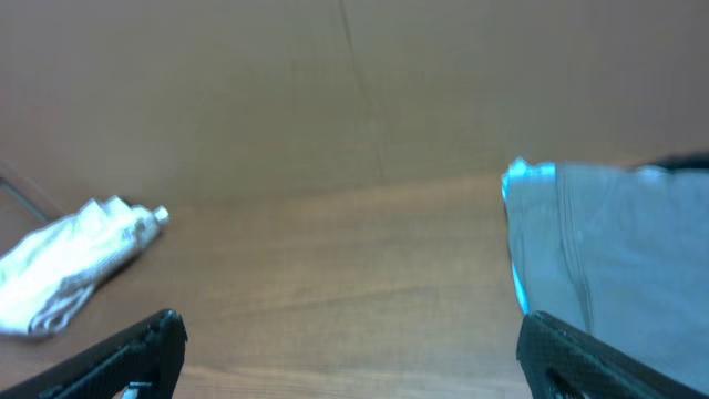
In this image, the depth of the surface at (296, 63) is roughly 22.4 inches.
In this image, the depth of the surface at (625, 30) is roughly 18.9 inches.
In this image, the depth of the surface at (554, 222) is roughly 17.4 inches.
In this image, the depth of the surface at (677, 256) is roughly 14.5 inches.
